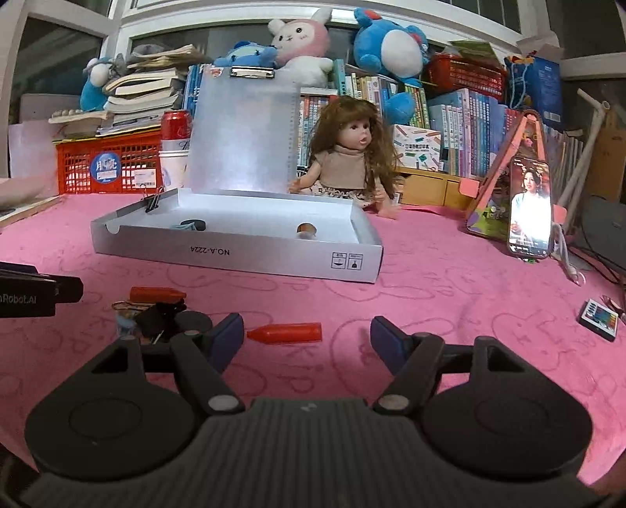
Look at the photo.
> In three-dimensional space, how far apart are the stand at (496, 170) and the doll at (352, 156)? Tell me briefly.
Roughly 27.4 centimetres.
> how far the spot at (335, 178) from the spot at (422, 387)
Tell me briefly.
Estimated: 52.4 centimetres.
> In three-dimensional space, how far apart are the red crayon-like stick at (285, 333) and the spot at (431, 96)? Tell me briefly.
76.7 centimetres or so.
> What's the camera depth reading for the spot at (105, 265)? Tell me briefly.
Its depth is about 24.0 centimetres.
